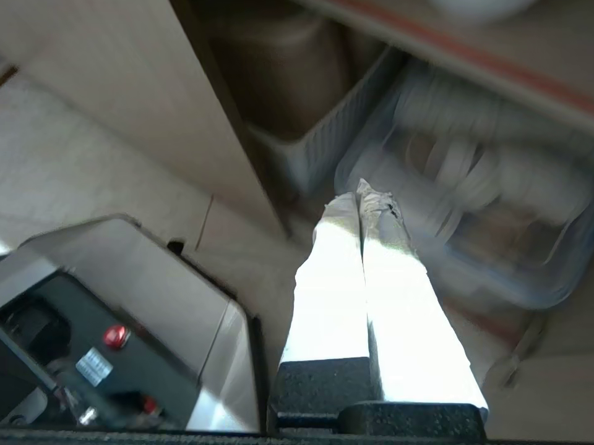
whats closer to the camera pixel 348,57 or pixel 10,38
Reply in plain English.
The closer one is pixel 348,57.

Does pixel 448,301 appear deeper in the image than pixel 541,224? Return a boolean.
true

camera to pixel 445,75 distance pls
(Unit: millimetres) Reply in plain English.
It's about 531 millimetres away.

